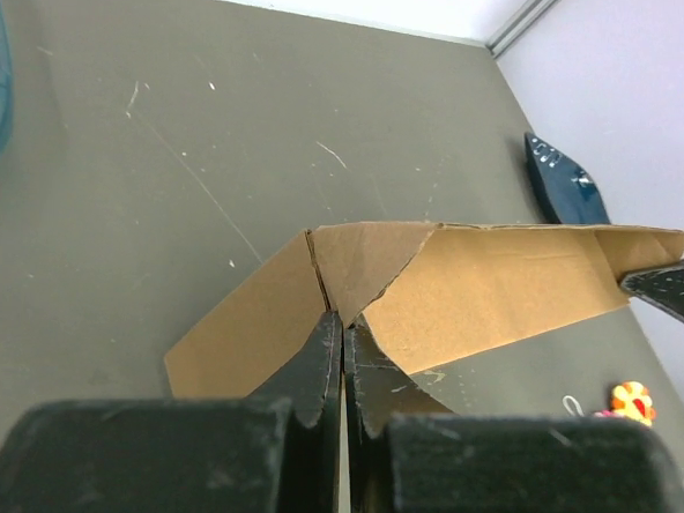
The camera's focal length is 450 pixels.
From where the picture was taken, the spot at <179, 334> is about 0.326 m away.
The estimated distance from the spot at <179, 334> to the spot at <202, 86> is 0.245 m.
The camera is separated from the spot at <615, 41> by 0.693 m.
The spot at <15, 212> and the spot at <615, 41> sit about 0.808 m from each other.
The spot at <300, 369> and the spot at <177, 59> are 0.423 m apart.
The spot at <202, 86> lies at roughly 0.433 m from the camera.
